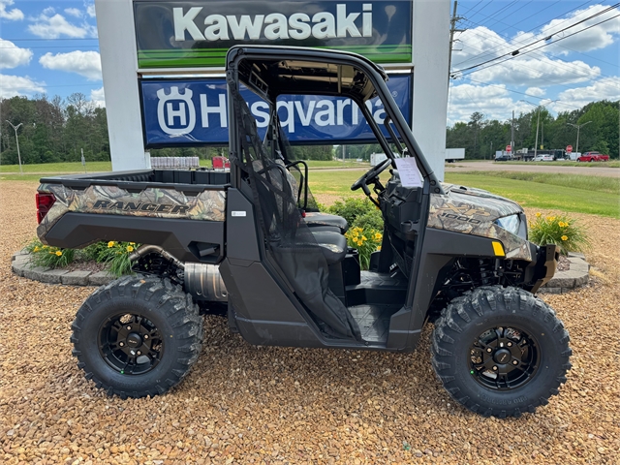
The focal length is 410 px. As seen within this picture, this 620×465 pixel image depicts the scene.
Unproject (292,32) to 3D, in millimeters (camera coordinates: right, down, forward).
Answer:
(-240, -2682, 5539)

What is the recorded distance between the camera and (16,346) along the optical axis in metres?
3.32

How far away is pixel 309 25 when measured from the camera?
18.1 feet

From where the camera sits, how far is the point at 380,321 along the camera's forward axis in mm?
2811

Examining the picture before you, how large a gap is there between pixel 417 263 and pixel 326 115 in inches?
156

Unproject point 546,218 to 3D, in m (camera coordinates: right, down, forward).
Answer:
(3.31, -0.20, 5.78)

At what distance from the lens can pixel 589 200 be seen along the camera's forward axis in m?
12.9

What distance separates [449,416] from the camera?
244 cm

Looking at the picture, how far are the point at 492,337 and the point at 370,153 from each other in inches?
97.5

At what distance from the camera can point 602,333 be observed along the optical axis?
3584 mm

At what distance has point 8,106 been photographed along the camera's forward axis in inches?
1670

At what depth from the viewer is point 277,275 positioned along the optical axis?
8.13 ft

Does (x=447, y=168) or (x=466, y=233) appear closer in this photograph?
(x=466, y=233)

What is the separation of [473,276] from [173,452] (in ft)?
6.91

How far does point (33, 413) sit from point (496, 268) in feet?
9.70

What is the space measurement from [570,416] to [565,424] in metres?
0.11

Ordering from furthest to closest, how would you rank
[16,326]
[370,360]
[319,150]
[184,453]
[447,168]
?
1. [447,168]
2. [319,150]
3. [16,326]
4. [370,360]
5. [184,453]

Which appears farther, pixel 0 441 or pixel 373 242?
pixel 373 242

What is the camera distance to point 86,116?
4309 centimetres

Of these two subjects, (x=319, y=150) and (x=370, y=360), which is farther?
(x=319, y=150)

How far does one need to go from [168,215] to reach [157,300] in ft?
1.76

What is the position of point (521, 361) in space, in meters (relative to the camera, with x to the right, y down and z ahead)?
(1.26, 0.77, 2.46)

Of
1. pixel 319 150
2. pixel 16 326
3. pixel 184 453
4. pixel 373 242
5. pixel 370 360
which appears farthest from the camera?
pixel 319 150
